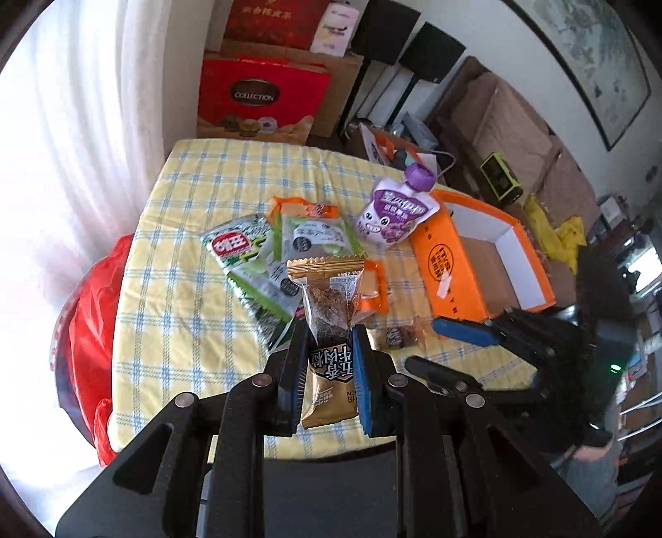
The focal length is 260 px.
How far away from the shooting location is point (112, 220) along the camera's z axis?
0.972ft

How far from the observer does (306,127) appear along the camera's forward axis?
0.587 m

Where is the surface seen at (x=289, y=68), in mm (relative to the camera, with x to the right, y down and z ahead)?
(-86, -431, 429)

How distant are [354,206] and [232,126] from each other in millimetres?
430

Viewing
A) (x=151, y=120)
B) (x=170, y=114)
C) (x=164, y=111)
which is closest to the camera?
(x=151, y=120)

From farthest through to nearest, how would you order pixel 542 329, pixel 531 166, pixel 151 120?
pixel 531 166 → pixel 151 120 → pixel 542 329

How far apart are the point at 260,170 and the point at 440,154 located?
0.831m

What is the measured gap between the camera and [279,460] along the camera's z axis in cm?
15.9

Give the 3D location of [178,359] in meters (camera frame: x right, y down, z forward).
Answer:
(-0.128, 0.079, 0.179)

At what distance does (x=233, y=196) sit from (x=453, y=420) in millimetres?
296

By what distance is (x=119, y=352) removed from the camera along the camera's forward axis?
0.524 feet

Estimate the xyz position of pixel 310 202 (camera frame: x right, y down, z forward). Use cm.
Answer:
(-2.2, -7.5, 29.3)

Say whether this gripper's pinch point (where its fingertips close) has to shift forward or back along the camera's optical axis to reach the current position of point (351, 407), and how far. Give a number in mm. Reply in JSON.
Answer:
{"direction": "back", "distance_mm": 23}

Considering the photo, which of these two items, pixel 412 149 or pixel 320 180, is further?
pixel 412 149

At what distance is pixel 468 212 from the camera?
0.353m

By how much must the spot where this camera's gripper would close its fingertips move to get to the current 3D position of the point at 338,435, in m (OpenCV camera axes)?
(0.008, 0.111, 0.056)

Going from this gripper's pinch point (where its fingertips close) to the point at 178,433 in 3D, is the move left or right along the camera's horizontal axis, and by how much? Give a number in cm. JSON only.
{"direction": "left", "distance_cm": 4.2}

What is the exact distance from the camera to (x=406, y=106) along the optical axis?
98.2 cm

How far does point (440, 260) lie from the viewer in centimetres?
28.0

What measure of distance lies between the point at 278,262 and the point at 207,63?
500 mm

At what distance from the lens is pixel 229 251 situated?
228 millimetres

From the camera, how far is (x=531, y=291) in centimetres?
34.8

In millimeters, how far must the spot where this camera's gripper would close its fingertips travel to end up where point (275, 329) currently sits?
87

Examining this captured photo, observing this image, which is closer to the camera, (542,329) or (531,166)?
(542,329)

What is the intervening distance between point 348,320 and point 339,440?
0.462 feet

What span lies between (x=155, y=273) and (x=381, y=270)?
0.234 metres
